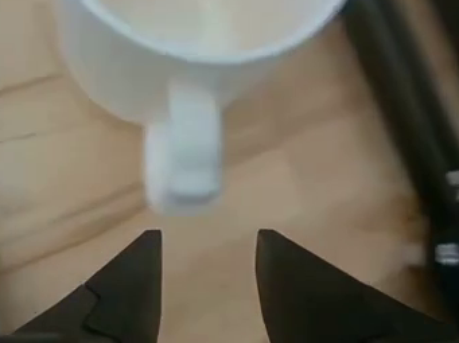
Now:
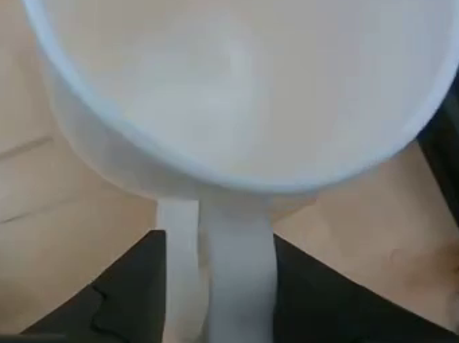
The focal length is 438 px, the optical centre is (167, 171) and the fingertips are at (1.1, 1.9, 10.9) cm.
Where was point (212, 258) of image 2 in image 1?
[173, 123]
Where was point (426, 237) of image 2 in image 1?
[377, 186]
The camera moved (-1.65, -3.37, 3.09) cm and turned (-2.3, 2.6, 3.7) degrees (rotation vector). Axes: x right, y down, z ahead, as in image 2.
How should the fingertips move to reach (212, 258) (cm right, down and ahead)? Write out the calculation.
In image 1: (173, 123)
Lens distortion: small
With the camera's turn undone = (173, 123) rotated by (2.3, -2.6, -3.7) degrees = (149, 105)
Shift in y = 105 − 258 = -153 px
Pixels from centre = 105 − 171 = -66 px
Depth = (focal length × move down − pixels from centre × move ahead) ÷ shift = (438 × (-3.37) − (-66) × 3.09) ÷ (-153) = (-1476.06 − (-203.94)) ÷ (-153) = -1272.12 ÷ (-153) = 8.3 cm
Right of the camera = (x − centre x) × depth ÷ focal length = (212 − 167) × 8.3 ÷ 438 = 0.9 cm
Down from the camera = (y − centre y) × depth ÷ focal length = (258 − 171) × 8.3 ÷ 438 = 1.6 cm
From the fingertips = (right, down, depth) − fingertips = (0.9, 1.6, 8.3) − (1.1, 1.9, 10.9) = (-0.2, -0.3, -2.6) cm
Between the fingers? maybe
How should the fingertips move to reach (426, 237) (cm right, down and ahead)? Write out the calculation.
In image 1: (377, 186)
Lens distortion: small
With the camera's turn undone = (377, 186) rotated by (2.3, -2.6, -3.7) degrees = (353, 156)
Shift in y = 156 − 237 = -81 px
Pixels from centre = 156 − 171 = -15 px
Depth = (focal length × move down − pixels from centre × move ahead) ÷ shift = (438 × (-3.37) − (-15) × 3.09) ÷ (-81) = (-1476.06 − (-46.35)) ÷ (-81) = -1429.71 ÷ (-81) = 17.7 cm
Right of the camera = (x − centre x) × depth ÷ focal length = (426 − 167) × 17.7 ÷ 438 = 10.5 cm
Down from the camera = (y − centre y) × depth ÷ focal length = (237 − 171) × 17.7 ÷ 438 = 2.7 cm
From the fingertips = (right, down, depth) − fingertips = (10.5, 2.7, 17.7) − (1.1, 1.9, 10.9) = (9.4, 0.8, 6.8) cm
Between the fingers? no
